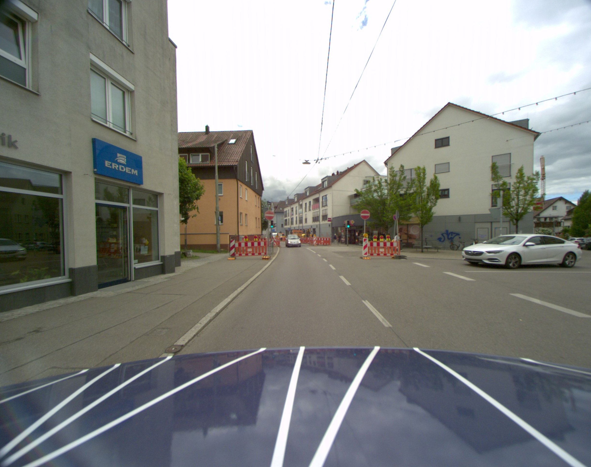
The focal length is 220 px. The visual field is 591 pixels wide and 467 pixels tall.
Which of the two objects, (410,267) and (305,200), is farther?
(305,200)

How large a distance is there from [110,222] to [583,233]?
207 feet

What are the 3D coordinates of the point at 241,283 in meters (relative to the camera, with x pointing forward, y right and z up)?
(7.48, -1.80, -1.69)

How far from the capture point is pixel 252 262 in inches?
513

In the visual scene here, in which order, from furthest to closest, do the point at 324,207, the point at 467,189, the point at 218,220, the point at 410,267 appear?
the point at 324,207 → the point at 467,189 → the point at 218,220 → the point at 410,267

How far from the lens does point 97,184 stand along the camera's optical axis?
6.07 m

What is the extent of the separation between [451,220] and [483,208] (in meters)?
2.81

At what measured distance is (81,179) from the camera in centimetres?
565

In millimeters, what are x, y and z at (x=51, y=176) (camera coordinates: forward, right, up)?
(5183, -5481, 1268)

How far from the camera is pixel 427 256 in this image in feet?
49.6

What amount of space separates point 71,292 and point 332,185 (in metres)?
38.7

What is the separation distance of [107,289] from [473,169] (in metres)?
29.0

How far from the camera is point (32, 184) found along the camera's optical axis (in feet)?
20.0

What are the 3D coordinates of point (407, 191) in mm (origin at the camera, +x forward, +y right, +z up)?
(21990, 11378, 4281)

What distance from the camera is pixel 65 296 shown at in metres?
5.35

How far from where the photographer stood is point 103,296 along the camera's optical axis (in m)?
5.98

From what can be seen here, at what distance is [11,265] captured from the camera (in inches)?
348

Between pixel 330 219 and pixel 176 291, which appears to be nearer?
pixel 176 291

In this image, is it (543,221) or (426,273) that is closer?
(426,273)

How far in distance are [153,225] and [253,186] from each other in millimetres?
19114

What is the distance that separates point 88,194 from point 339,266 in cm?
949

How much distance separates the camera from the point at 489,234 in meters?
21.1

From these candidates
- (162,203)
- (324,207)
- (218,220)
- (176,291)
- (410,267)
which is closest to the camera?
(176,291)
